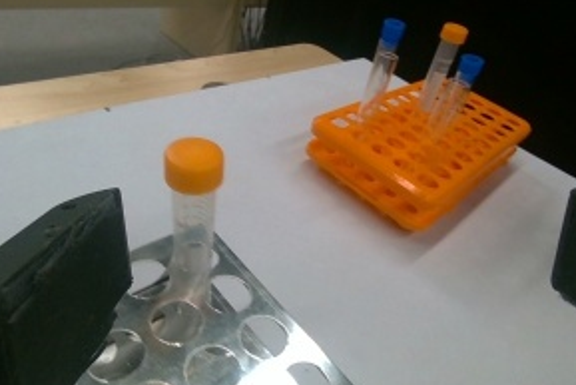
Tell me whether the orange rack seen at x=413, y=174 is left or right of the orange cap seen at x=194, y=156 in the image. Right
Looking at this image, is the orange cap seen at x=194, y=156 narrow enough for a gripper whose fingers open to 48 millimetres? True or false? True
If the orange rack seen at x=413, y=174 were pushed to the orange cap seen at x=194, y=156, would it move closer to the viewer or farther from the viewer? Closer
